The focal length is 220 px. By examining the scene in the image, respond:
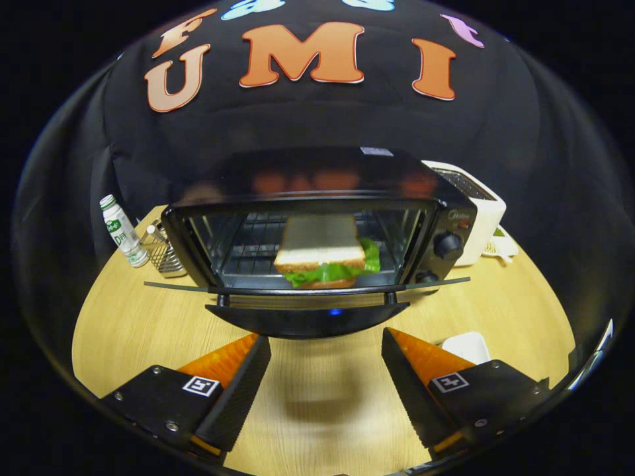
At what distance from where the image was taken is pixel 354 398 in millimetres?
184

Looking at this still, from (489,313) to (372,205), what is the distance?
1.040ft

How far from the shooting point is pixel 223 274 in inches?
10.46

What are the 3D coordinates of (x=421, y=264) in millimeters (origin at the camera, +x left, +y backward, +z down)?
(-119, -228, 34)

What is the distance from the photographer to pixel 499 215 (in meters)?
0.262

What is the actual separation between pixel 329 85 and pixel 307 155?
37.1cm

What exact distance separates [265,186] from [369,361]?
262mm

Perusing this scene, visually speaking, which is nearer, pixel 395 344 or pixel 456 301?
pixel 395 344

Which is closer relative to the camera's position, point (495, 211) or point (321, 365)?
point (321, 365)

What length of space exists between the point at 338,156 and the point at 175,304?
36.7 centimetres

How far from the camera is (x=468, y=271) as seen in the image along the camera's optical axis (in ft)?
1.131

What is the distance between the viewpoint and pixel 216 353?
0.330 ft

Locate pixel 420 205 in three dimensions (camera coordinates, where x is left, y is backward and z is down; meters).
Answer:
(-0.095, -0.183, -0.035)

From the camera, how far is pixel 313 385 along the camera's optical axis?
7.89 inches

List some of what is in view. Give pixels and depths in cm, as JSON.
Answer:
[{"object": "white dish", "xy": [467, 345], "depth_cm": 19.6}, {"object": "toaster oven", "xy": [272, 181], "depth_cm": 20.5}, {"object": "white toaster", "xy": [481, 211], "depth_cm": 26.3}]

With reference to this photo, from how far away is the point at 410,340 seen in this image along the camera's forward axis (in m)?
0.114

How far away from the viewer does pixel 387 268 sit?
0.272 m

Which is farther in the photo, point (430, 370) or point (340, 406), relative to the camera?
point (340, 406)
